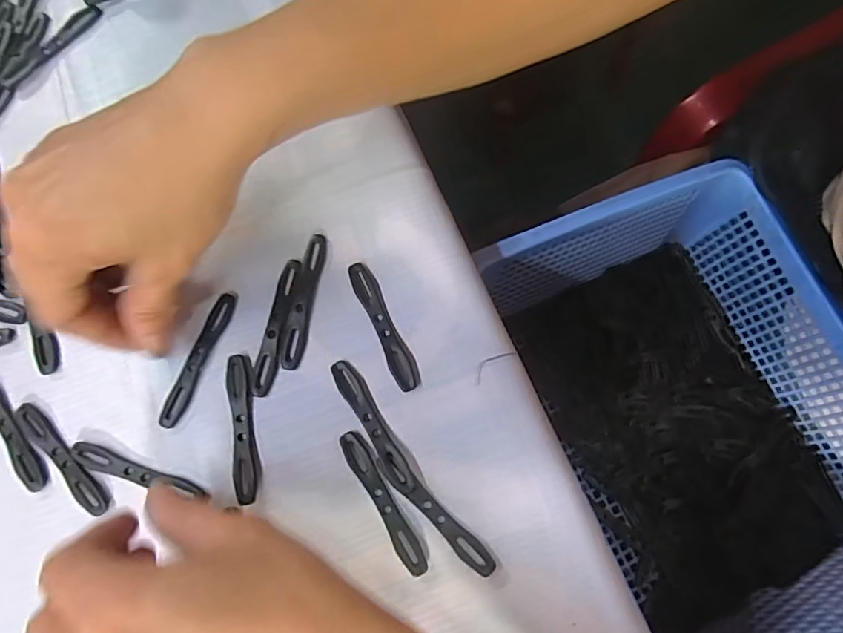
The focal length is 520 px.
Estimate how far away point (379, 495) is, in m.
0.234
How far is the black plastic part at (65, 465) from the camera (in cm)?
24.6
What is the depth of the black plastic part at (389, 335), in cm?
25.5
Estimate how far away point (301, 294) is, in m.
0.258
